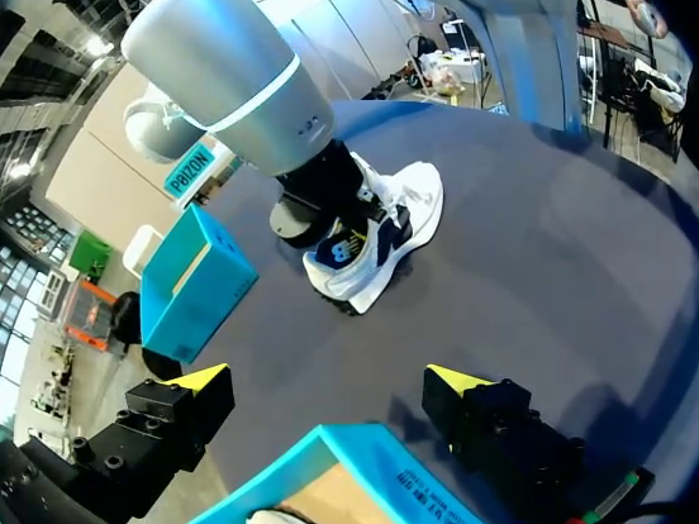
Is the spot at pixel (510, 117) in front of the spot at pixel (523, 347), as seen from the camera? True or false?
False.
Tell me how far into the scene the spot at pixel (499, 132) sits, measured from the camera. Give it in centimeters. Leave out the unit.
45.9
Please estimate how far the spot at pixel (510, 117) lies from the spot at pixel (329, 99). Give it in centimeters. Leave out the unit.
216.8
Now determine: the spot at pixel (462, 474) or the spot at pixel (236, 443), which is farther from the camera?
spot at pixel (236, 443)
Who is nearer to the camera, the spot at pixel (329, 99) or the spot at pixel (304, 347)?
spot at pixel (304, 347)
